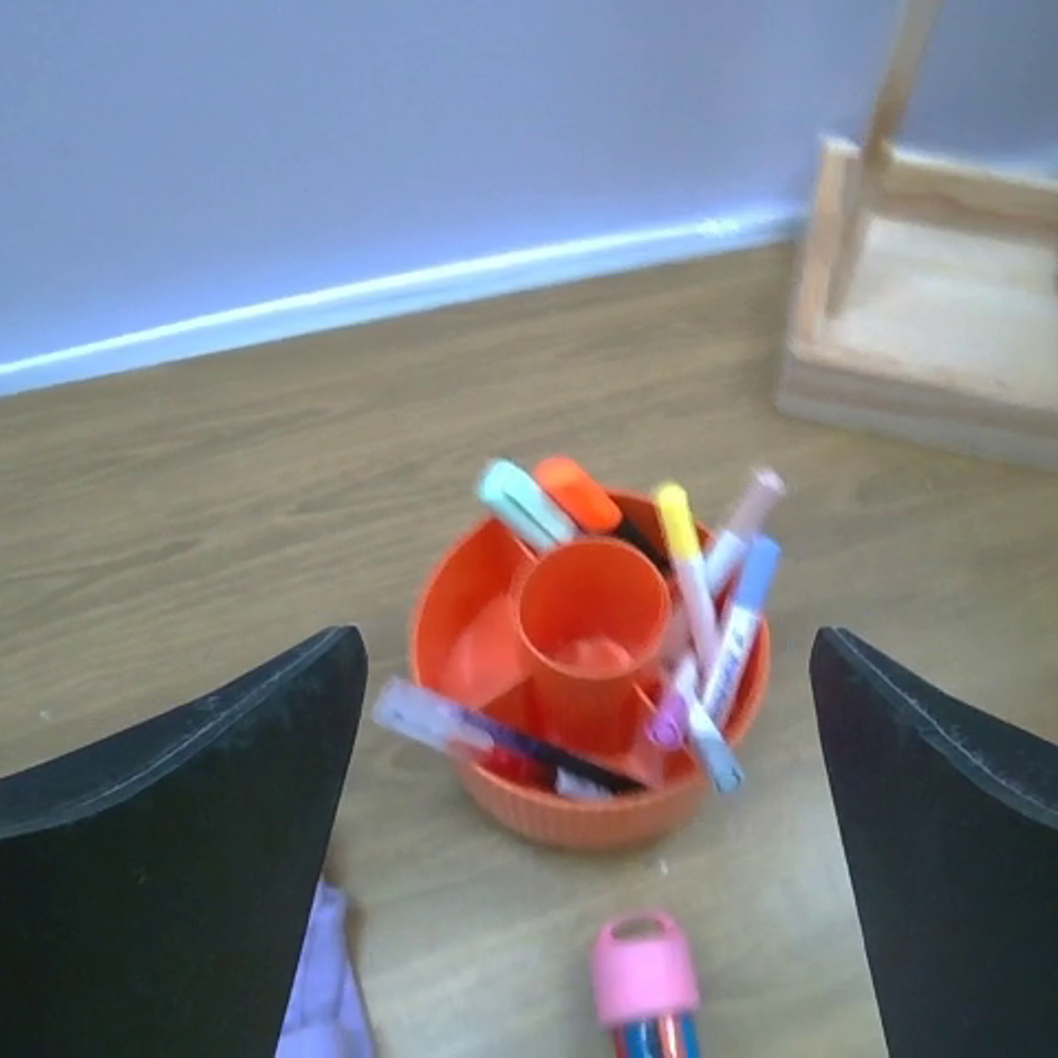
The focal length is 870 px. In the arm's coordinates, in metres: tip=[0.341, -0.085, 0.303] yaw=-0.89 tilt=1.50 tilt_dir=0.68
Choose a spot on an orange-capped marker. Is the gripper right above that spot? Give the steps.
Orange-capped marker: pixel (569, 486)
Where the gripper would land: (581, 955)
Gap right in the image ≈ -0.010 m
Gap up in the image ≈ 0.165 m
Image right, in the arm's axes = (cos(yaw), sin(yaw)) = (cos(-0.89), sin(-0.89)) = (0.629, -0.777)
Image up, in the arm's axes = (-sin(yaw), cos(yaw)) = (0.777, 0.629)
Move = gap right · image right + gap up · image up = -0.010 · (0.629, -0.777) + 0.165 · (0.777, 0.629) = (0.122, 0.112) m
Target = tip + move = (0.341, -0.085) + (0.122, 0.112) = (0.463, 0.027) m
Distance to move = √(0.122² + 0.112²) = 0.166 m
Lined up (within 0.02 m)? 0.166 ≥ 0.02, so no
